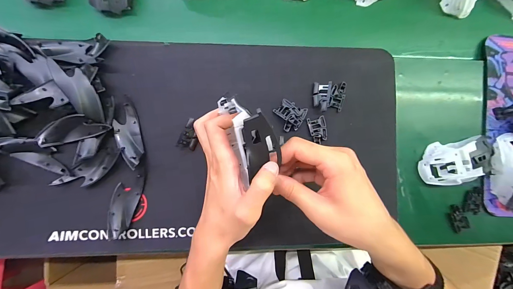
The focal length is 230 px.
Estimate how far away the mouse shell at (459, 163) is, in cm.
34.7
